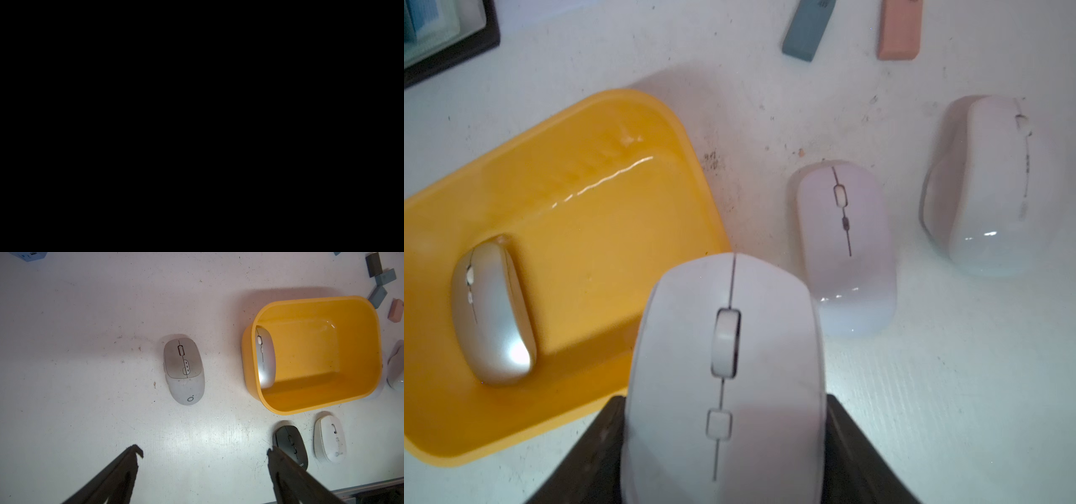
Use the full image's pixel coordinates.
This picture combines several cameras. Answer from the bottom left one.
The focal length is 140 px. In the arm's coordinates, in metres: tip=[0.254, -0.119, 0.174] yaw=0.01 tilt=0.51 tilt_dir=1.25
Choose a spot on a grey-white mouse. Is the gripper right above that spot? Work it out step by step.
Grey-white mouse: pixel (185, 370)
Spot straight below the gripper: (185, 406)
Offset right in the image ~ -0.003 m
Offset up in the image ~ 0.059 m
Image right, in the arm's axes = (cos(yaw), sin(yaw)) = (cos(0.01), sin(0.01)) = (1.000, 0.010)
Image up, in the arm's axes = (-sin(yaw), cos(yaw)) = (-0.010, 1.000)
Move = offset right * image right + offset up * image up = -0.003 * (1.000, 0.010) + 0.059 * (-0.010, 1.000) = (-0.004, 0.059) m
Target = tip + move = (0.254, -0.119) + (-0.004, 0.059) = (0.250, -0.060) m
Distance to move = sqrt((-0.004)**2 + 0.059**2) = 0.059 m
Lined up (within 0.02 m)? 0.059 >= 0.02, so no
